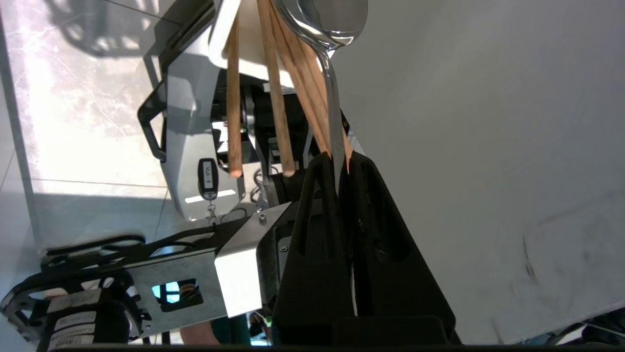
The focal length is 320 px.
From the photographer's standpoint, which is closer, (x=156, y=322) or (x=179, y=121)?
(x=156, y=322)

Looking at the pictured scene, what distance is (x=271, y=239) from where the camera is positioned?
428mm

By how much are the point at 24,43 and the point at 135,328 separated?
0.655 meters

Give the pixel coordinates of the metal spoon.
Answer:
(335, 29)

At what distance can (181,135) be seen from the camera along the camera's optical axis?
653mm

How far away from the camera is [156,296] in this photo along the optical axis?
0.398m

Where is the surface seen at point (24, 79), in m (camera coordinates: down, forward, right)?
(-0.225, 0.703, -0.643)

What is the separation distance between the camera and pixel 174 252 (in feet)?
1.266

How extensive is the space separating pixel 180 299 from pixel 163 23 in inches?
23.73

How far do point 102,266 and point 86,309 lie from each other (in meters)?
0.047

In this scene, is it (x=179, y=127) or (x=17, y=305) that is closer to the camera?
(x=17, y=305)

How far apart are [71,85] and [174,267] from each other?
24.80 inches

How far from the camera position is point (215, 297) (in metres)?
0.425

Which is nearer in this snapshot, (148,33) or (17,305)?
(17,305)

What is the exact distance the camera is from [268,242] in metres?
0.424

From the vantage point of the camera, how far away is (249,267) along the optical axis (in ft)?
1.363

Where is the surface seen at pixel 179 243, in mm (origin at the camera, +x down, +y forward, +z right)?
(79, 397, -167)

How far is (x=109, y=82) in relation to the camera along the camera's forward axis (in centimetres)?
76.4
